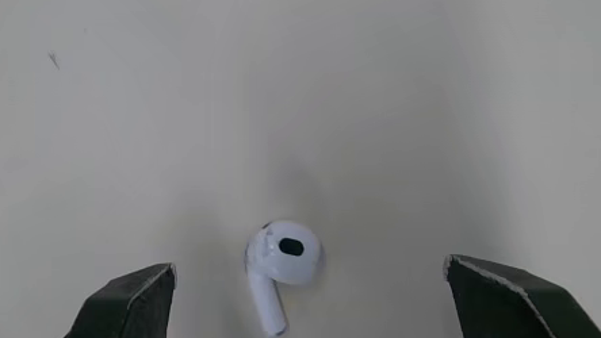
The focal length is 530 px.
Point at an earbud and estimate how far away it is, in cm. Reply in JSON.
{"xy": [284, 250], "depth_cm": 12.3}
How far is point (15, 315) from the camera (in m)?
0.126
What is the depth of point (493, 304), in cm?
8.4
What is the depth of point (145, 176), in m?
0.121
